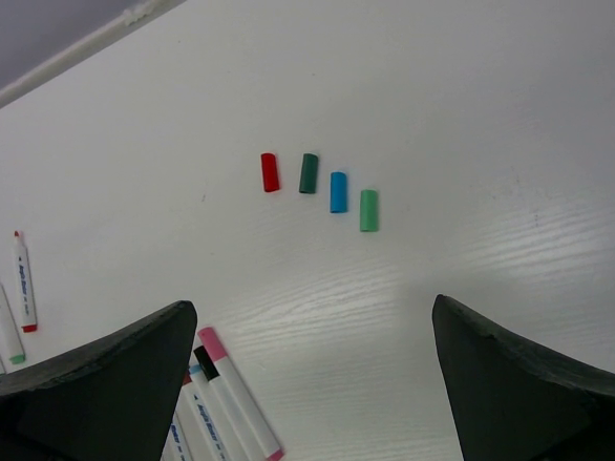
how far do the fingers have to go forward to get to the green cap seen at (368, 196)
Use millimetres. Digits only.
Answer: 149
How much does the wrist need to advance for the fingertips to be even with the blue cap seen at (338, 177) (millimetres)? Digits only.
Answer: 166
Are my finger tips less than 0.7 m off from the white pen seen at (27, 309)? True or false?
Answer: true
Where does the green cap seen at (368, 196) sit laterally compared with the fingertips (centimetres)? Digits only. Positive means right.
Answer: +3.7
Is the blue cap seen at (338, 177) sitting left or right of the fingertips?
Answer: right
